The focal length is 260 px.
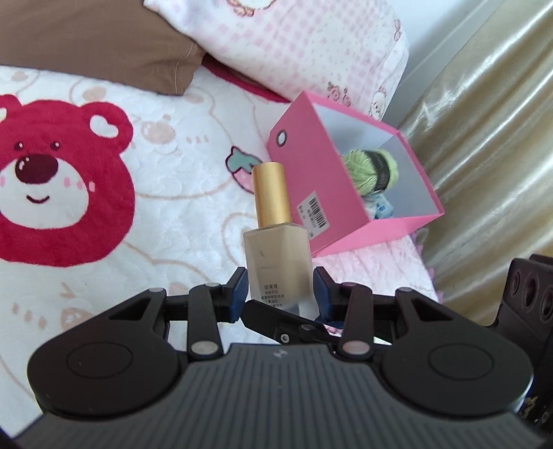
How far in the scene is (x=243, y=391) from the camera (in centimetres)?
4.6

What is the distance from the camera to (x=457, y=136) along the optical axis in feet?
2.29

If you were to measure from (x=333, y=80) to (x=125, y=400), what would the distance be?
0.58 metres

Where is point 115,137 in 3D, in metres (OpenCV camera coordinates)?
(-0.191, -0.088, 0.251)

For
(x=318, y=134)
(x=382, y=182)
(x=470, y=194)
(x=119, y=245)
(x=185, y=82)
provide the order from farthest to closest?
1. (x=470, y=194)
2. (x=382, y=182)
3. (x=185, y=82)
4. (x=318, y=134)
5. (x=119, y=245)

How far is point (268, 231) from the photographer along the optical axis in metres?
0.15

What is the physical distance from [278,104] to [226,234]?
0.997 ft

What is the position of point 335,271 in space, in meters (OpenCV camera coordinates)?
(0.077, 0.081, 0.340)

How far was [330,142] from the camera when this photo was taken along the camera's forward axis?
290 millimetres

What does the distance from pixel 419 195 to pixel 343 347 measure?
0.49 m

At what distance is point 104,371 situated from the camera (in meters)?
0.04

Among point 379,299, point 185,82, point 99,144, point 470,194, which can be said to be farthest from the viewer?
point 470,194

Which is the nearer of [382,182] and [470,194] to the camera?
[382,182]

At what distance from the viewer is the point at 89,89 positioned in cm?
24.4

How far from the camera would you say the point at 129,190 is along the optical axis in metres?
0.24

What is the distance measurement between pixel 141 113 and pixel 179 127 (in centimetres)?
5.9

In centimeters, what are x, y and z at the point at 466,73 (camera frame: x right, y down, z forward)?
(61.4, -45.6, 58.0)

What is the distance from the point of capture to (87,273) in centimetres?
17.5

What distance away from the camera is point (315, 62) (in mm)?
448

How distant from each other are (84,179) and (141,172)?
0.221 ft

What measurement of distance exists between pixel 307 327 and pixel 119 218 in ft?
0.67

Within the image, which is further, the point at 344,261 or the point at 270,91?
the point at 270,91

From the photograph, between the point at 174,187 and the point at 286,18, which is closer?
the point at 174,187
